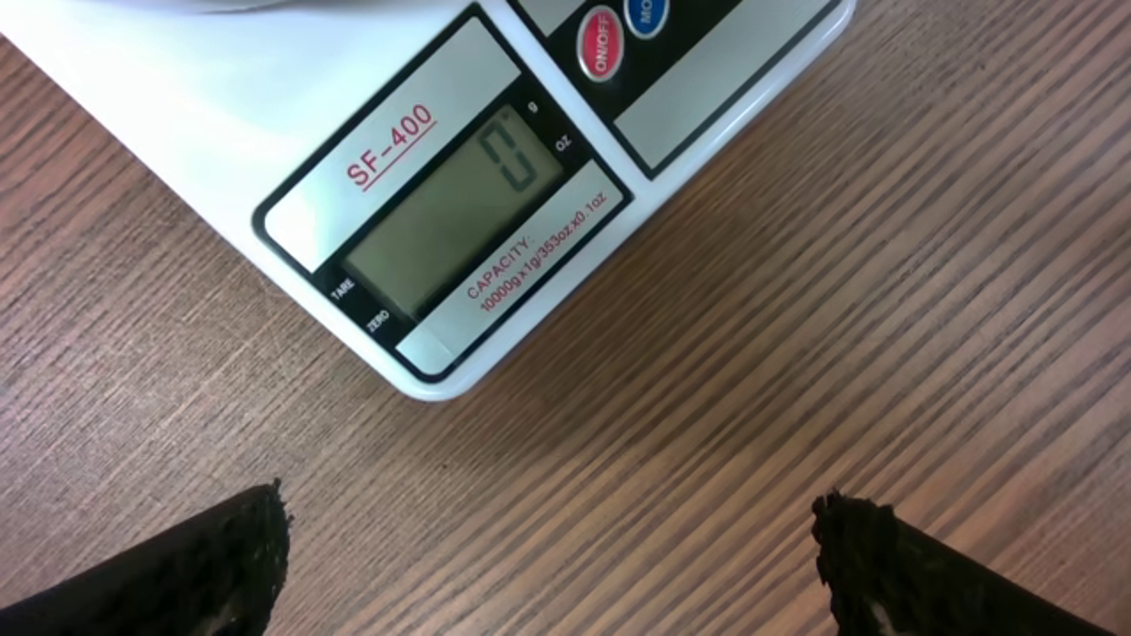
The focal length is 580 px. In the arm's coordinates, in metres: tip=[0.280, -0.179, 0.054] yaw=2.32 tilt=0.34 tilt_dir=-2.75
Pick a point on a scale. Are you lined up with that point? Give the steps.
Scale: at (449, 202)
Going straight down, the gripper lands at: (535, 405)
Gap right in the picture: about -0.021 m
Gap up in the picture: about 0.054 m
Picture right, in the arm's axes = (cos(yaw), sin(yaw)) = (cos(2.32), sin(2.32)) = (-0.681, 0.732)
Picture up, in the arm's axes = (-sin(yaw), cos(yaw)) = (-0.732, -0.681)
Move = gap right * picture right + gap up * picture up = -0.021 * (-0.681, 0.732) + 0.054 * (-0.732, -0.681) = (-0.025, -0.052) m
Target = tip + move = (0.280, -0.179) + (-0.025, -0.052) = (0.255, -0.231) m
Length of the move = sqrt((-0.025)^2 + (-0.052)^2) = 0.058 m
Lined up (within 0.02 m)? 0.058 >= 0.02, so no
